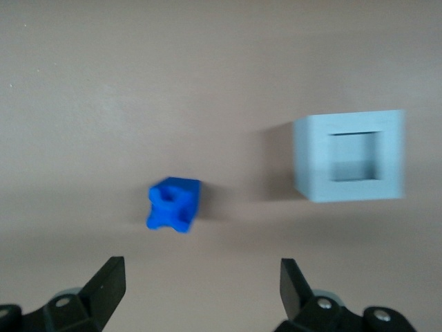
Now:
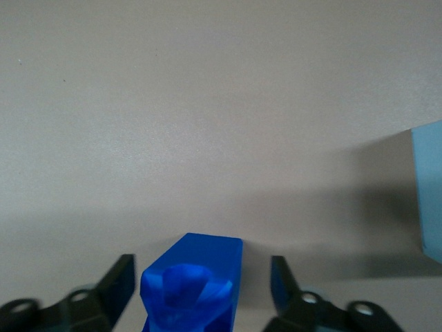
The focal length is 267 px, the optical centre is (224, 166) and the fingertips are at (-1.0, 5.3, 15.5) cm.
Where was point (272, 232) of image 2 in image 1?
[217, 175]
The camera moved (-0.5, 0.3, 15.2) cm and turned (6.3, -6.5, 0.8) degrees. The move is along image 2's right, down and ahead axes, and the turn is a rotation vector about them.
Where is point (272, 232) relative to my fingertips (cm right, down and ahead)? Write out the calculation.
Match in image 1: (217, 175)
Lens distortion: small
Without the rotation = (217, 175) rotated by (-6.3, 6.5, -0.8) degrees = (248, 205)
Shift in y = 205 - 232 = -27 px
Pixels from centre = 205 - 166 = 39 px
Depth = (focal length × move down - pixels from centre × move ahead) / shift = (267 × 0.3 - 39 × 15.2) / (-27) = (80.1 - 592.8) / (-27) = -512.7 / (-27) = 19.0 cm
Right of the camera = (x - centre x) × depth / focal length = (272 - 224) × 19.0 / 267 = 3.4 cm
Down from the camera = (y - centre y) × depth / focal length = (232 - 166) × 19.0 / 267 = 4.7 cm
Offset = (right, down, depth) - fingertips = (3.4, 4.7, 19.0) - (-1.0, 5.3, 15.5) = (4.4, -0.6, 3.5) cm
Would closing now pinch that exact spot? no
